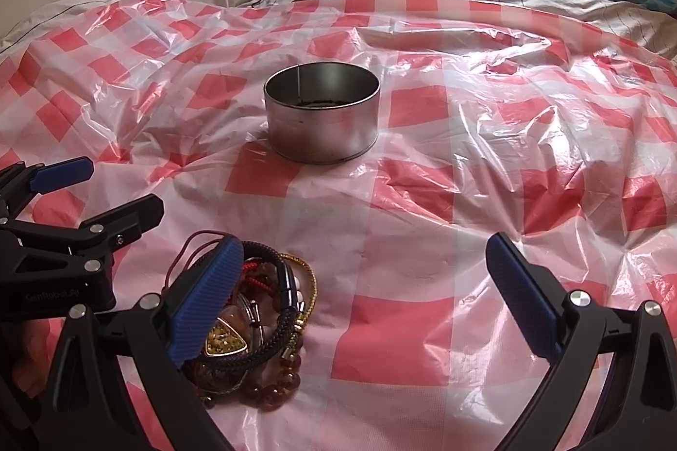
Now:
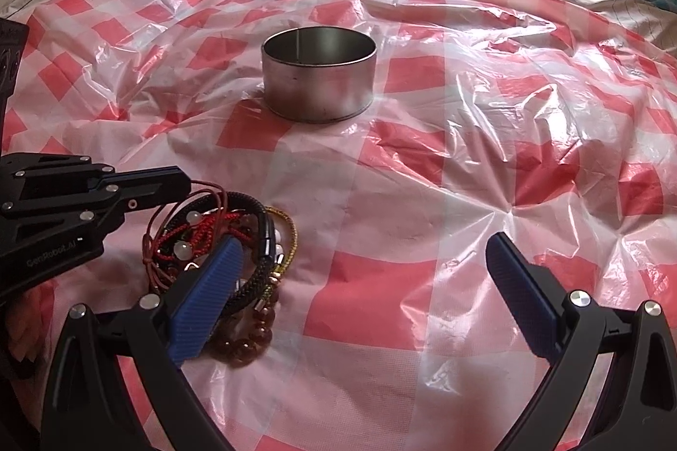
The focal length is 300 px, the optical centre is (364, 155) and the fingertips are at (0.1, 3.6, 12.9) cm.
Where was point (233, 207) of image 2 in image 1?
[249, 256]
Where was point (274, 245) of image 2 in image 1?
[295, 293]
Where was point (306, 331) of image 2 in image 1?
[333, 375]
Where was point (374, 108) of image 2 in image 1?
[380, 144]
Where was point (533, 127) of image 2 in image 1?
[538, 153]
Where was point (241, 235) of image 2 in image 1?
[259, 284]
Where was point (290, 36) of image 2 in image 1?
[291, 74]
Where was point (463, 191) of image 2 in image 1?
[473, 225]
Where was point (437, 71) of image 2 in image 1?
[440, 102]
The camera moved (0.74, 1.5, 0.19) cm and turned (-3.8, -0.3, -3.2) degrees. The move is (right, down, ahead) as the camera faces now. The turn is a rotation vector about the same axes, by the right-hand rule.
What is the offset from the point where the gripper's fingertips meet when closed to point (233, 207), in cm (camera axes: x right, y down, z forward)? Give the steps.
Same point in image 1: (249, 256)
Lens distortion: too large to triangulate
Depth by eye ~ 16.2 cm
Right of the camera ~ -7.7 cm
Down from the camera ~ 3.1 cm
Offset = (right, down, depth) - fingertips = (-7.7, 3.1, 16.2) - (0.1, 3.6, 12.9) = (-7.8, -0.5, 3.3) cm
If I closed now, would that point be between the fingertips? no
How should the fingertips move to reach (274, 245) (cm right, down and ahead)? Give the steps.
Same point in image 1: (295, 293)
Lens distortion: too large to triangulate
Depth by eye ~ 14.3 cm
Right of the camera ~ -4.6 cm
Down from the camera ~ 4.6 cm
Offset = (right, down, depth) - fingertips = (-4.6, 4.6, 14.3) - (0.1, 3.6, 12.9) = (-4.7, 1.0, 1.4) cm
If I closed now, would that point be between the fingertips? maybe
